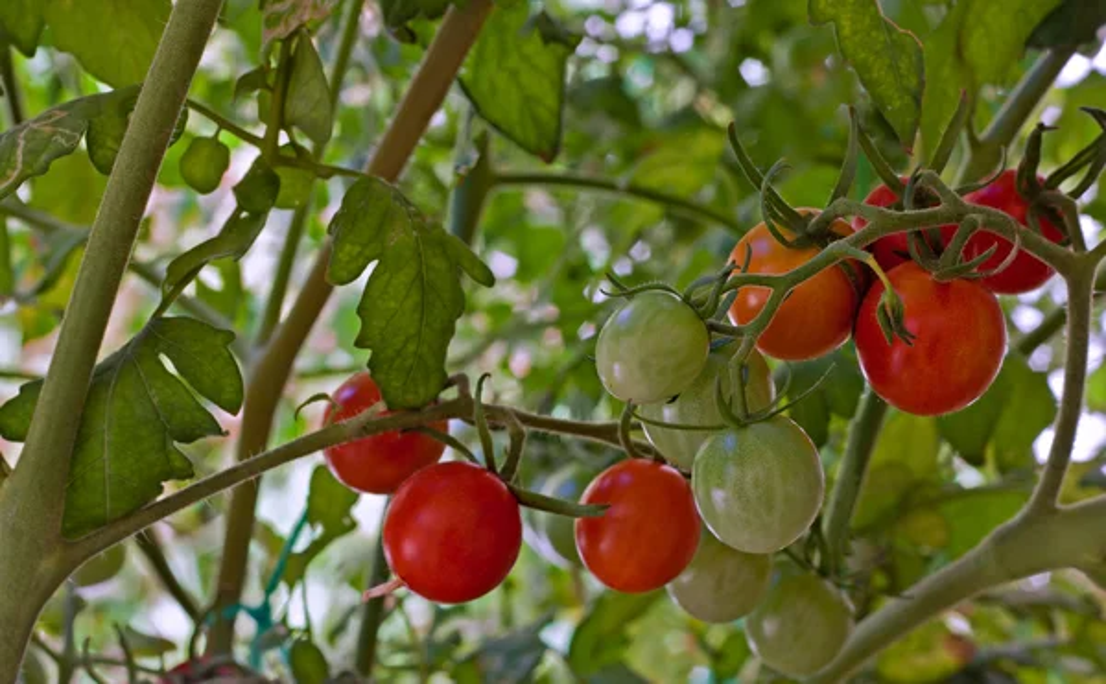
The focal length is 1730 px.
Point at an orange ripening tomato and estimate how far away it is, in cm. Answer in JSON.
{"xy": [806, 303], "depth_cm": 33.4}
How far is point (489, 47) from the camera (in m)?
0.47
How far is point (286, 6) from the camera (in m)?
0.36
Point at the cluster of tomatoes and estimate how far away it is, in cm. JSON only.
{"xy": [929, 306], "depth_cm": 33.2}
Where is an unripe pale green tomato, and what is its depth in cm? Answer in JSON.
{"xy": [758, 485], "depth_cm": 31.7}
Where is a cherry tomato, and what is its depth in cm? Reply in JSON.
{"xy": [935, 345], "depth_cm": 33.1}
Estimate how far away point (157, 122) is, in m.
0.33
